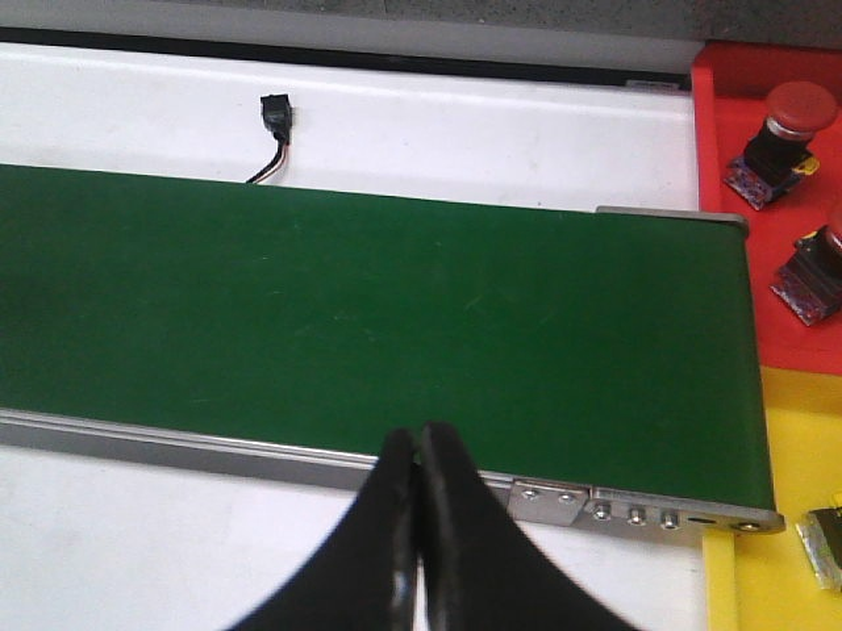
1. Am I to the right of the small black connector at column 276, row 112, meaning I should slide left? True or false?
True
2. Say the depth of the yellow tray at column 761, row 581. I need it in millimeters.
The yellow tray at column 761, row 581 has a depth from the camera of 318 mm.
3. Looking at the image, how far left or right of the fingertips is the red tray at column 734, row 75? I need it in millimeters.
I need to move sideways to line up with the red tray at column 734, row 75, and the move is 216 mm right.
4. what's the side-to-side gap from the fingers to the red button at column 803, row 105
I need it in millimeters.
The lateral move that lines the hand up with the red button at column 803, row 105 is 211 mm right.
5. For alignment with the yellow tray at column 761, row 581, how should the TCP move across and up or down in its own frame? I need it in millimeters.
The sideways and vertical offset from the gripper's axis to the yellow tray at column 761, row 581 is 164 mm right and 169 mm down.
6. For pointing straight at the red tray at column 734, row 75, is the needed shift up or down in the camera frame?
To aim directly at the red tray at column 734, row 75, the end effector must shift, in its own camera frame, up.
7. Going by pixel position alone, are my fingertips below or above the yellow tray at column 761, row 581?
The fingertips appear above the yellow tray at column 761, row 581 in the camera image.
